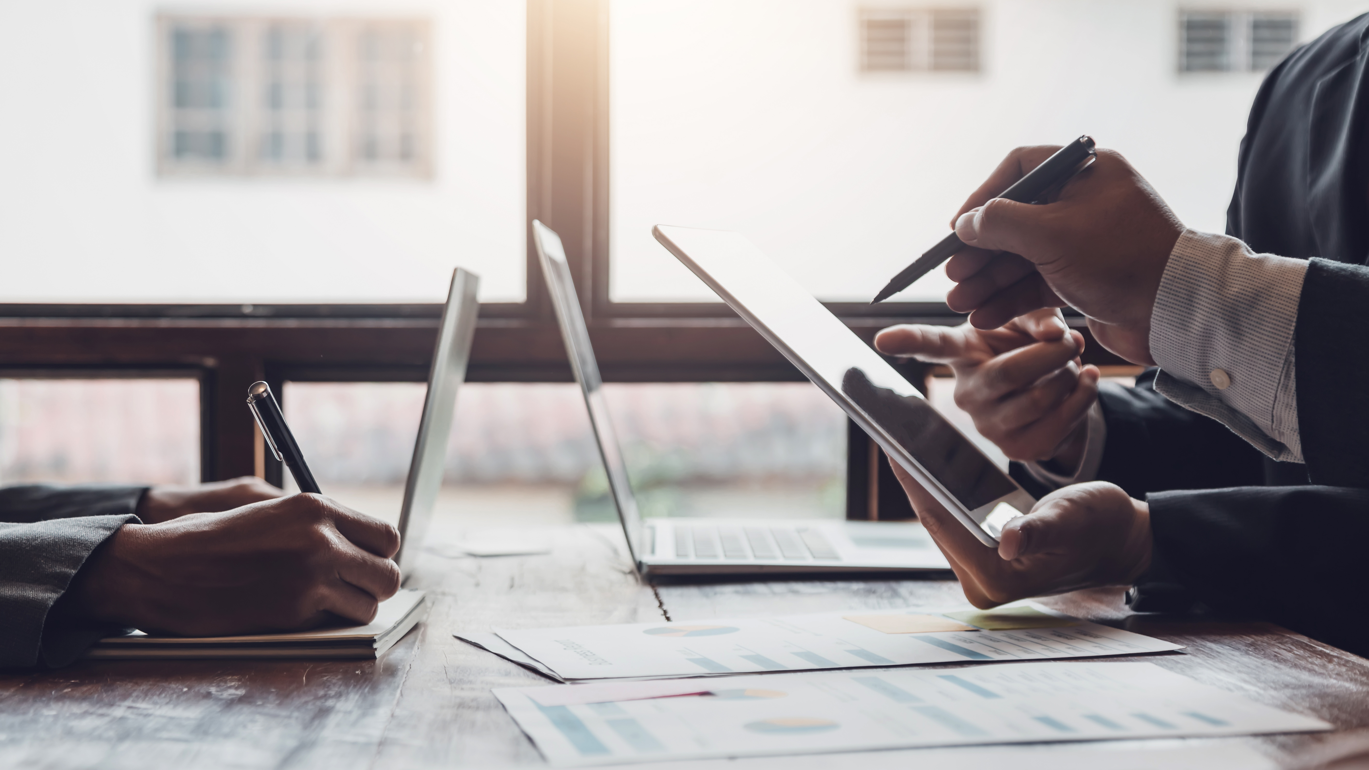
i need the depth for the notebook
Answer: ~17.9 in.
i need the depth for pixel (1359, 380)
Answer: ~17.8 in.
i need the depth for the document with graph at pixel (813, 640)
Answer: ~18.7 in.
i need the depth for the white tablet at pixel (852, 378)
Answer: ~19.6 in.
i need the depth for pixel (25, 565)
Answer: ~17.8 in.
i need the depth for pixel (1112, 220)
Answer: ~19.3 in.
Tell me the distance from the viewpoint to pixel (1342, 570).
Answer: ~20.1 in.
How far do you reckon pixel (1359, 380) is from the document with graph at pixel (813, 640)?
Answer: ~10.2 in.
